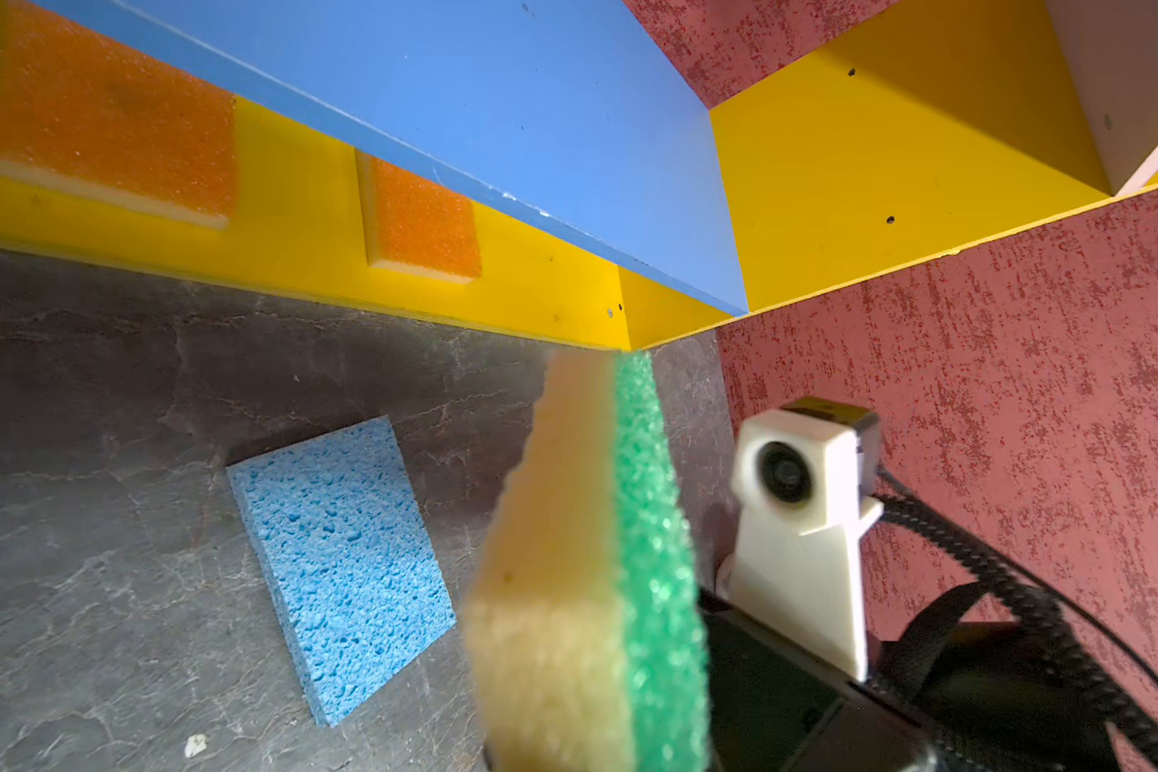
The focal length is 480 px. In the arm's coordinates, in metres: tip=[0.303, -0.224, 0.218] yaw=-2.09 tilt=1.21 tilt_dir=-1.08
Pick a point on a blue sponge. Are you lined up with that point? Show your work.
Blue sponge: pixel (324, 495)
Where the gripper would land if lowered straight down: (205, 633)
Error right in the picture ≈ 0.026 m
Error up in the picture ≈ 0.057 m
Picture right, in the arm's axes = (cos(yaw), sin(yaw)) = (cos(-2.09), sin(-2.09)) = (-0.496, -0.868)
Picture up, in the arm's axes = (-sin(yaw), cos(yaw)) = (0.868, -0.496)
Move = error right · picture right + error up · picture up = 0.026 · (-0.496, -0.868) + 0.057 · (0.868, -0.496) = (0.037, -0.051) m
Goal = tip + move = (0.303, -0.224) + (0.037, -0.051) = (0.340, -0.275) m
Length of the move = √(0.037² + (-0.051)²) = 0.063 m
Lined up (within 0.02 m)? 0.063 ≥ 0.02, so no
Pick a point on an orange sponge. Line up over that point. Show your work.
Orange sponge: pixel (419, 220)
Where the gripper would land if lowered straight down: (205, 633)
Error right in the picture ≈ 0.032 m
Error up in the picture ≈ 0.213 m
Picture right, in the arm's axes = (cos(yaw), sin(yaw)) = (cos(-2.09), sin(-2.09)) = (-0.496, -0.868)
Picture up, in the arm's axes = (-sin(yaw), cos(yaw)) = (0.868, -0.496)
Move = error right · picture right + error up · picture up = 0.032 · (-0.496, -0.868) + 0.213 · (0.868, -0.496) = (0.169, -0.133) m
Goal = tip + move = (0.303, -0.224) + (0.169, -0.133) = (0.472, -0.357) m
Length of the move = √(0.169² + (-0.133)²) = 0.215 m
Lined up already (within 0.02 m)? 0.215 ≥ 0.02, so no
